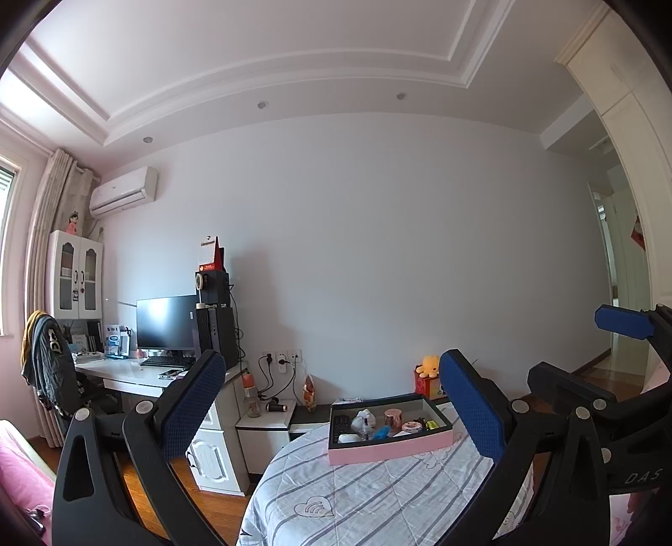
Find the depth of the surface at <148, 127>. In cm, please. About 148.1 cm.
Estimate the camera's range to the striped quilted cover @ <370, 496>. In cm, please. The striped quilted cover @ <370, 496> sits about 33.3 cm away.
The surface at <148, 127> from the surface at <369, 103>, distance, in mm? 1848 mm or so.
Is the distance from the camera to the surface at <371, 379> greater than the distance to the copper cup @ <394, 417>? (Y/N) Y
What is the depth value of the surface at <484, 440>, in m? About 0.066 m from the camera.
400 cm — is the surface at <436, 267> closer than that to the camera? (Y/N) Y
